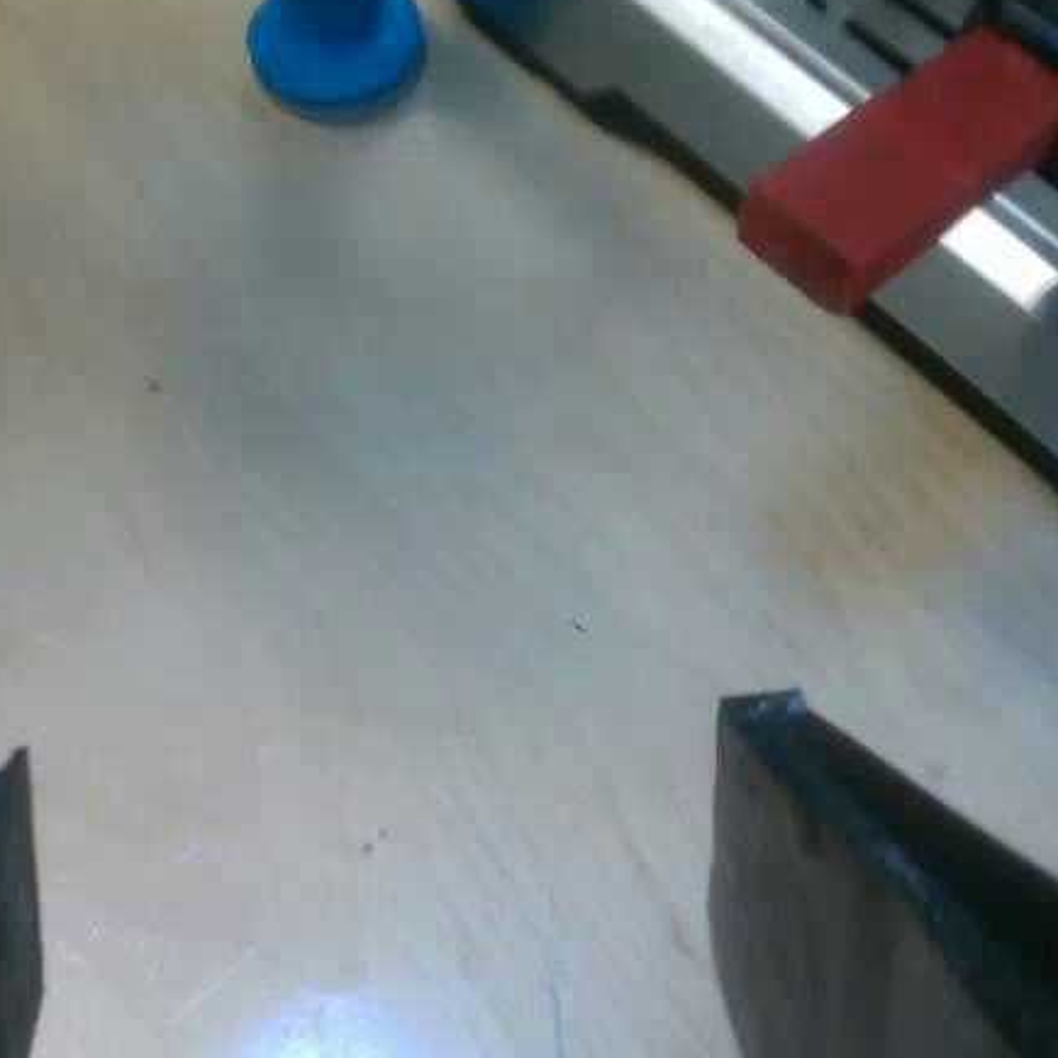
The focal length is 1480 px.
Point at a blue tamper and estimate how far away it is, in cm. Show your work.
Location: (335, 13)
Edge pixels: (259, 6), (415, 6)
Size in the image = 415 − 259 = 156 px
Actual size ≈ 4.5 cm
Distance = focal length × actual size ÷ size in the image = 1480 × 4.5 ÷ 156 = 42.7 cm
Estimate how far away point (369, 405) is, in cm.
39.0
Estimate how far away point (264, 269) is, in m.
0.412
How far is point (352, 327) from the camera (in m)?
0.401
